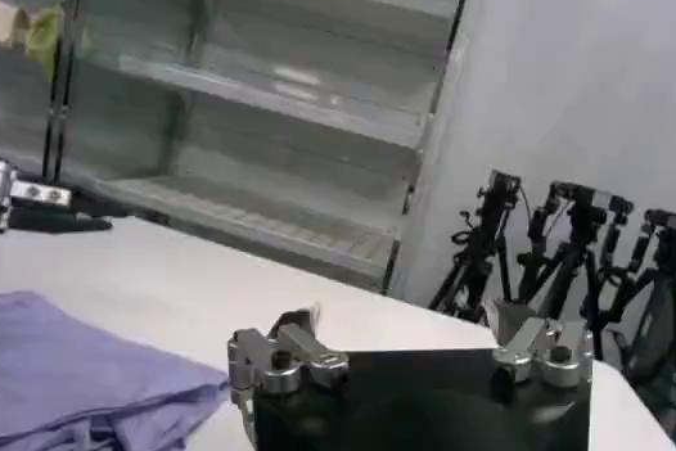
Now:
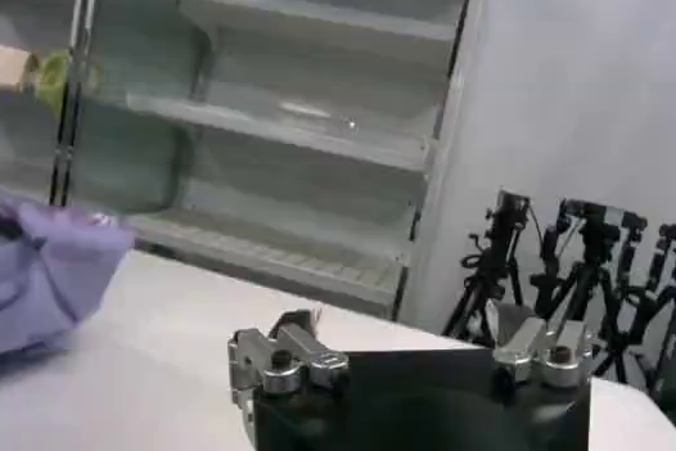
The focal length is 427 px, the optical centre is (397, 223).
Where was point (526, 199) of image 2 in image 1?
[517, 179]
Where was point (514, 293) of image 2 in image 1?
[501, 270]
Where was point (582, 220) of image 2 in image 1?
[571, 202]
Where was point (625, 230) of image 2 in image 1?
[611, 213]
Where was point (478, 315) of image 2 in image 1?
[466, 290]
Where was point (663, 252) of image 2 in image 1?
[647, 236]
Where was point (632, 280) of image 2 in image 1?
[616, 262]
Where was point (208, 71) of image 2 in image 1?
[203, 35]
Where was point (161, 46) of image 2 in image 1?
[155, 8]
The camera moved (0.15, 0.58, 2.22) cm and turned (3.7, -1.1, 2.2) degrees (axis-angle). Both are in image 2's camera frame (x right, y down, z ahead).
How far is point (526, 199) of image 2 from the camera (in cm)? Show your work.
In image 1: (517, 179)
Lens distortion: small
Corrected for the turn = (517, 179) rotated by (-3.7, 1.1, -2.2) degrees = (524, 202)
Disparity in y = 202 − 199 = 3 px, too small to triangulate
Depth by eye ≈ 111.2 cm
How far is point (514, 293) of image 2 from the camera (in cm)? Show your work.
In image 1: (501, 270)
Lens distortion: small
Corrected for the turn = (501, 270) rotated by (-3.7, 1.1, -2.2) degrees = (513, 294)
Disparity in x = 513 − 514 = -1 px, too small to triangulate
Depth by eye ≈ 127.3 cm
